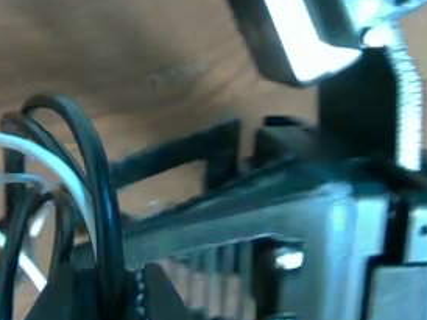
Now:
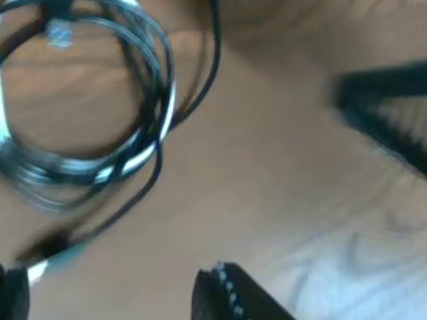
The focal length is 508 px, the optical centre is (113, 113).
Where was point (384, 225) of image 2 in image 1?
hidden
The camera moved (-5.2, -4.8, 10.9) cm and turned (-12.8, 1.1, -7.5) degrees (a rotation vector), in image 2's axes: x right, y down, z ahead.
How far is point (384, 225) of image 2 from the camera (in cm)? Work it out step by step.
Match in image 1: hidden, so can't triangulate
Depth by eye: about 46.2 cm
